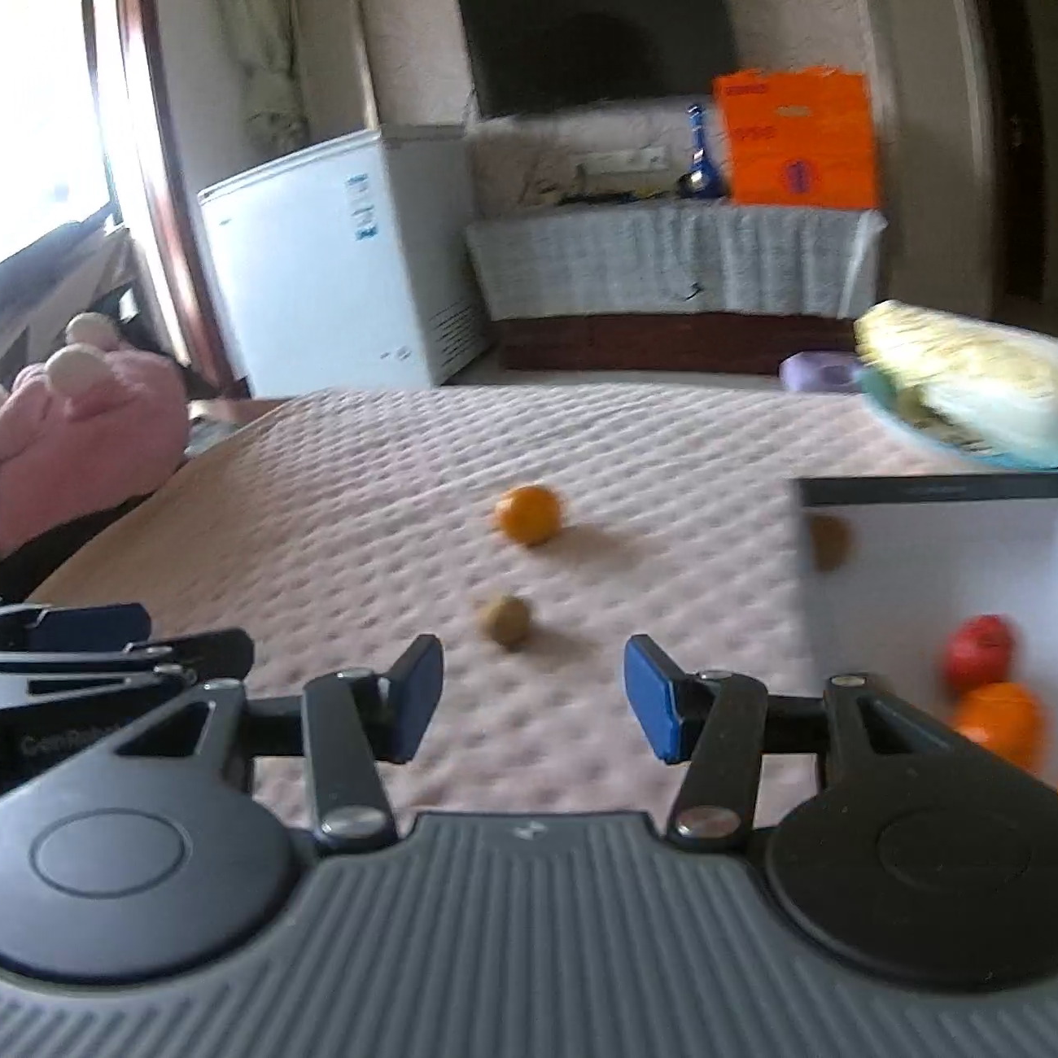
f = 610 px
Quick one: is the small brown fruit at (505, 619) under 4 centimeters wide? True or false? True
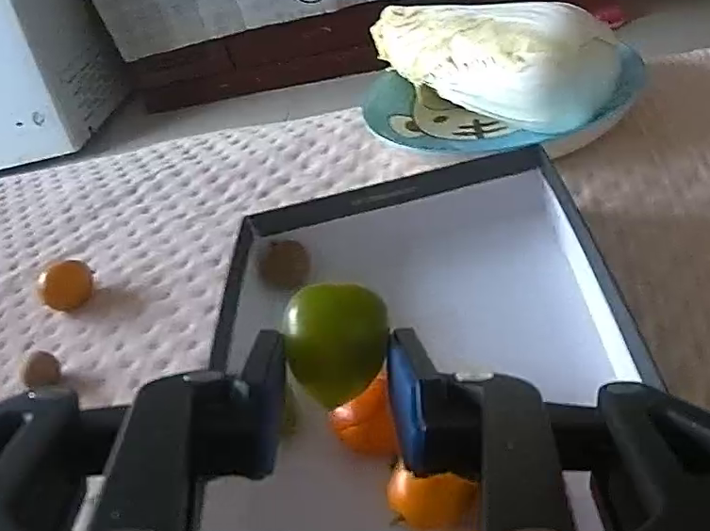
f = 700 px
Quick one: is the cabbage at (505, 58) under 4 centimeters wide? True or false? False
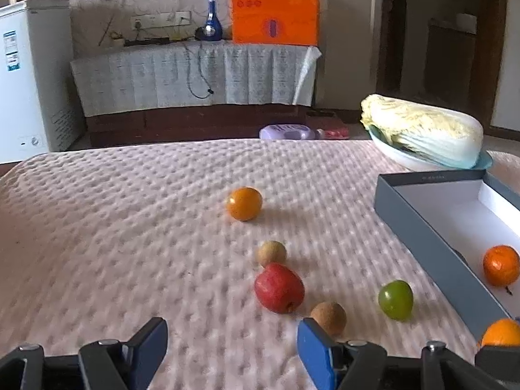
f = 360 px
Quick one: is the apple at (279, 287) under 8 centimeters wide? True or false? True
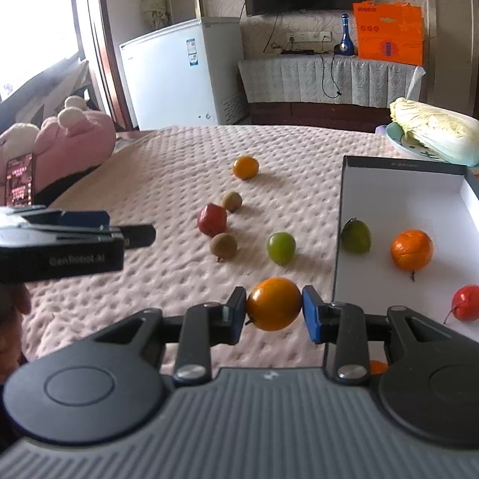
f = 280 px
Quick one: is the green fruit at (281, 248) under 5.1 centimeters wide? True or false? True
